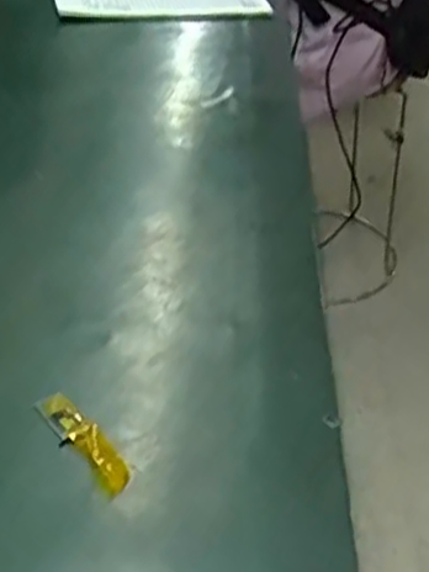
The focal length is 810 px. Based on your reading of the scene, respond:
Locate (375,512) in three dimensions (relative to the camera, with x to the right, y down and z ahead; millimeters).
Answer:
(244, 344, 1194)

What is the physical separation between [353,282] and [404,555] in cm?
73.4

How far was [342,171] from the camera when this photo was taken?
1577 mm

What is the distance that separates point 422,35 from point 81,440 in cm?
108.7

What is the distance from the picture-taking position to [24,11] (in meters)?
1.199

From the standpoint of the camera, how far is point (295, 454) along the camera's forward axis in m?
0.358

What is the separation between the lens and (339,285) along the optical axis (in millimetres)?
1759

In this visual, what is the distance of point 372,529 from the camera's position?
1.173 meters

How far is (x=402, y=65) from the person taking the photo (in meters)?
1.319

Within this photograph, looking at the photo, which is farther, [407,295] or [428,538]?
[407,295]

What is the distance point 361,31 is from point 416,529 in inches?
29.73

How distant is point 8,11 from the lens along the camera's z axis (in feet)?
3.946

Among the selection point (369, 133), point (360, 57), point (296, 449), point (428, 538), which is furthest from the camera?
point (369, 133)

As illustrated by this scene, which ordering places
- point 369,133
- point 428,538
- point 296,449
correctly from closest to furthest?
point 296,449, point 428,538, point 369,133

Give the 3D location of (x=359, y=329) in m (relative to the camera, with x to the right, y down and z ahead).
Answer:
(0.273, 0.082, 1.512)

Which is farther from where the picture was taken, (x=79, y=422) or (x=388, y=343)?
(x=388, y=343)

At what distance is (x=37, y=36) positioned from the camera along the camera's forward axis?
1.201m

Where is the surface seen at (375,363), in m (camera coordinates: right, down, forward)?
(0.292, 0.139, 1.450)

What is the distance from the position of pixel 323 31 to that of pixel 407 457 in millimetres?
662

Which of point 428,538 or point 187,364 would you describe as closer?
point 187,364

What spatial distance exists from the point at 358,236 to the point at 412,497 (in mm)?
690

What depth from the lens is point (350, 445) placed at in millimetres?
1328

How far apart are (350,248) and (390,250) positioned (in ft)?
0.289
